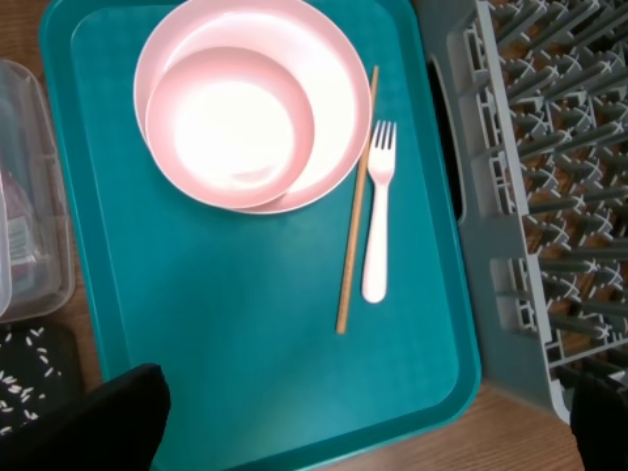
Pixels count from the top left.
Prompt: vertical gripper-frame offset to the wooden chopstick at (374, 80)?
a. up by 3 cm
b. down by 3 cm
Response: a. up by 3 cm

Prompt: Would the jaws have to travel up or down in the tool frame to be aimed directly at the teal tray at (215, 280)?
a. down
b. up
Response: a. down

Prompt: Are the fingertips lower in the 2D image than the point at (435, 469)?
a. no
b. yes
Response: a. no

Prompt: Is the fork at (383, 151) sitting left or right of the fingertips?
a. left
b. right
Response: b. right

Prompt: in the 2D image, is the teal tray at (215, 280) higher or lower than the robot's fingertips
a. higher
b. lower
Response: a. higher

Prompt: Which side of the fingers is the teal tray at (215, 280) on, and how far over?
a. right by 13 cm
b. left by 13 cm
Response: b. left by 13 cm

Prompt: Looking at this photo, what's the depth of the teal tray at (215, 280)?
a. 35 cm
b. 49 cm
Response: a. 35 cm

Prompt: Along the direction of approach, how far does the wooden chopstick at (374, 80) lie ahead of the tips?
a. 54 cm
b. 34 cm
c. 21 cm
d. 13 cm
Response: b. 34 cm

